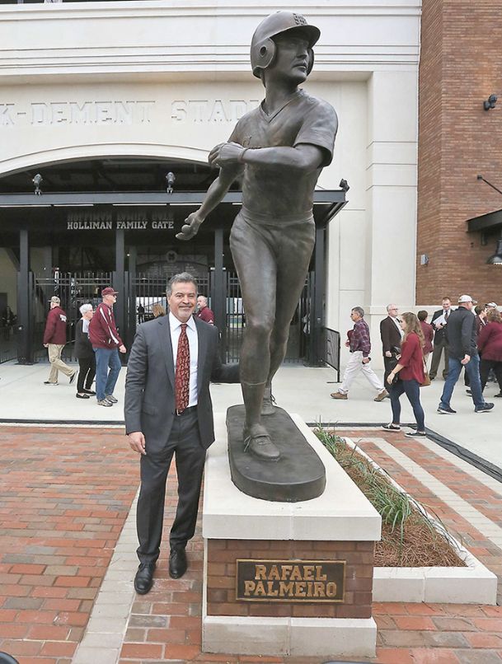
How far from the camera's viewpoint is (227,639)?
2.50 metres

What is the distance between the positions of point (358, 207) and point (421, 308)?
343 cm

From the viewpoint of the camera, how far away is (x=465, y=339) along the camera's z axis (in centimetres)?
816

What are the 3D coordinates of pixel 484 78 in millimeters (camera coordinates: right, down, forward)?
(5770, -6270, 12305)

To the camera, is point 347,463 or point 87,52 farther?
point 87,52

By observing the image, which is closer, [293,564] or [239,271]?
[293,564]

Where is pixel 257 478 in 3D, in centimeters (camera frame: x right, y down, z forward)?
(4, 80, 271)

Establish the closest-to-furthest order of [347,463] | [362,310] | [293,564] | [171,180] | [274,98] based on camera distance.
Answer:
[293,564] < [274,98] < [347,463] < [362,310] < [171,180]

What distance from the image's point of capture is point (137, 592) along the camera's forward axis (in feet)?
9.79

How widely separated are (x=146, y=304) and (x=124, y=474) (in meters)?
11.0

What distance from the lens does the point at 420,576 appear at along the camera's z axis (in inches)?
118

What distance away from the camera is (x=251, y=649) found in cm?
251

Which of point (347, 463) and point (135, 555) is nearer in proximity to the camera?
point (135, 555)

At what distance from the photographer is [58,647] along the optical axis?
2.53m

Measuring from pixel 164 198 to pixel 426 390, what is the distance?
7970 mm

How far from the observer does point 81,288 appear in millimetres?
15523

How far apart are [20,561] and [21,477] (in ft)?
5.78

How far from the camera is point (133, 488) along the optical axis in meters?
4.75

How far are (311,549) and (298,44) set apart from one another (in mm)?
2875

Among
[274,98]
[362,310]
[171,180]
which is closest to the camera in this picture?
[274,98]

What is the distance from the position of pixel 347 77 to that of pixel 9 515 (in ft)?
45.0

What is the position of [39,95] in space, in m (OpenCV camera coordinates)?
(-6.07, -6.79, 14.26)

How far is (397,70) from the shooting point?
13367mm
